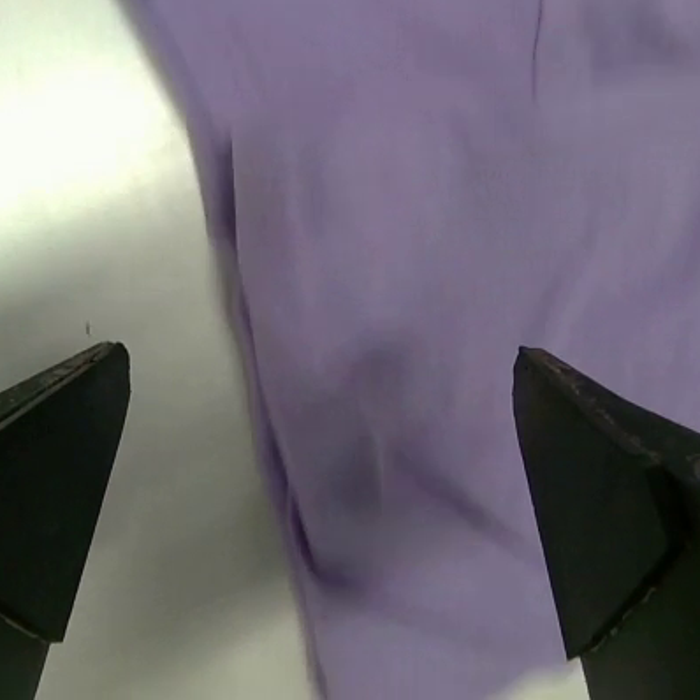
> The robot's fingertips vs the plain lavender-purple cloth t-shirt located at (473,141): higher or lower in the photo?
lower
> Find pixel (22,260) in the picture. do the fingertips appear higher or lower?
lower
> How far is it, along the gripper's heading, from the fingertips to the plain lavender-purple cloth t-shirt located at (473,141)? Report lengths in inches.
4.2 in
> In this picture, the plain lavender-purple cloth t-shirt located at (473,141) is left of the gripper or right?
right
